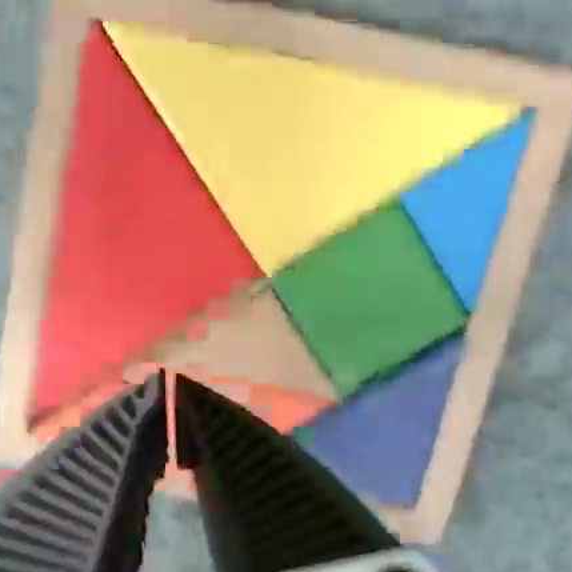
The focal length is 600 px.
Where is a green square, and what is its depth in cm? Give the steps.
Position in the image: (370, 299)
Endpoints: (305, 339), (431, 259)
Span in pixels = √((431 − 305)² + (339 − 259)²) = 149 px
Real span ≈ 3.5 cm
Distance = focal length × real span / span in pixels = 600 × 3.5 / 149 = 14.1 cm
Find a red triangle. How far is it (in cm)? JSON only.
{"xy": [147, 247], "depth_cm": 14.7}
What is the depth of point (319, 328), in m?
0.15
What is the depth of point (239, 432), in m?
0.11
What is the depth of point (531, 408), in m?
0.15
